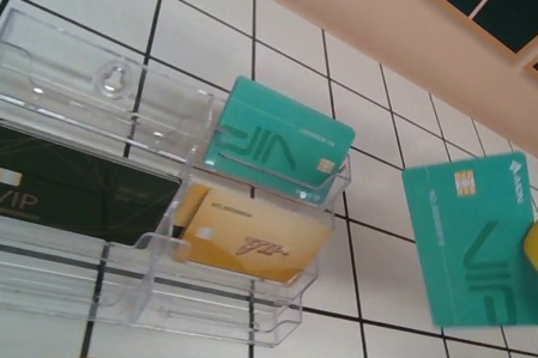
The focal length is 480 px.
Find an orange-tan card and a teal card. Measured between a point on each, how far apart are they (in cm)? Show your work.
Orange-tan card: pixel (254, 243), depth ≈ 29.1 cm
Teal card: pixel (285, 145), depth ≈ 29.4 cm
Offset in the image plane ≈ 6.3 cm
Depth offset = 29.4 − 29.1 = 0.3 cm
Total distance = √(offset in the image plane² + depth offset²) = √(6.3² + 0.3²) = 6.3 cm
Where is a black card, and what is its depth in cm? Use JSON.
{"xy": [64, 192], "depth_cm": 23.5}
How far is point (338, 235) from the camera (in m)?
0.423
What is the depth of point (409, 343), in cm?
40.7
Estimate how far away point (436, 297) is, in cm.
23.0
